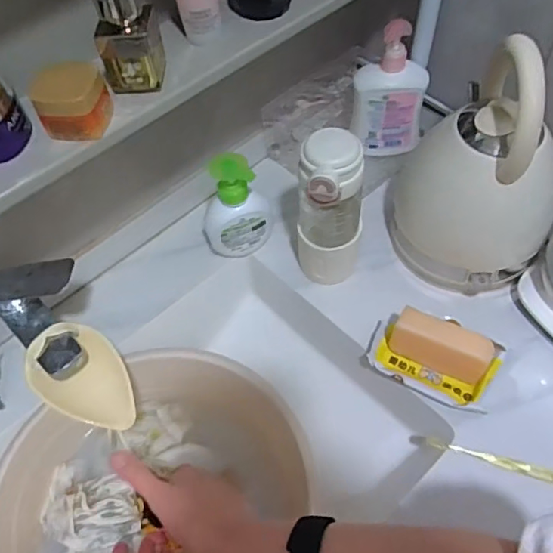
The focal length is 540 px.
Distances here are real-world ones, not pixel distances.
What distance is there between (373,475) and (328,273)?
0.853 feet

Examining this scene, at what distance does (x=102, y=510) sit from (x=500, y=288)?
53.6 centimetres

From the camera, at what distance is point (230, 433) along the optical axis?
68.4cm

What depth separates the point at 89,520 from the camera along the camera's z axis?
57.7cm

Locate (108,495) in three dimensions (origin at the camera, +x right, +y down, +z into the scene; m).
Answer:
(-0.185, 0.242, 0.600)

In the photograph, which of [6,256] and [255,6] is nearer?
[255,6]

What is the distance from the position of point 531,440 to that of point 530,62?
428mm

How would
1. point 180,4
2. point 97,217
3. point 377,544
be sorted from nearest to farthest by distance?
point 377,544 < point 180,4 < point 97,217

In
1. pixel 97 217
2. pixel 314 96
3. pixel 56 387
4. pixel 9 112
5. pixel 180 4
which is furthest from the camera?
pixel 314 96

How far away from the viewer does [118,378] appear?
1.865 feet

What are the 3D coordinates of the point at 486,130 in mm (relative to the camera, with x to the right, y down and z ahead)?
(218, -152, 567)

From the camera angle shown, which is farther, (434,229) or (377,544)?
(434,229)

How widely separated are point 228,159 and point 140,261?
0.21m

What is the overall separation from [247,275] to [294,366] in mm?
142

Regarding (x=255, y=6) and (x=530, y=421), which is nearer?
(x=255, y=6)

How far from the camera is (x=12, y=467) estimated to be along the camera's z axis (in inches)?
23.21

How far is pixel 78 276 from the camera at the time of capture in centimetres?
71.6

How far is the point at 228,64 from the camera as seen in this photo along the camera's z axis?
1.733ft

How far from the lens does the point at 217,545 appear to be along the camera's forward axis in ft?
1.39

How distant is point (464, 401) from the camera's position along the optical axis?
0.60 m

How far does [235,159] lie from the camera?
61.0cm

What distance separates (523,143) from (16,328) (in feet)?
1.81

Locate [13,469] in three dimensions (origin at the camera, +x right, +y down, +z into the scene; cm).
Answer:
(-28.5, 21.0, 59.1)
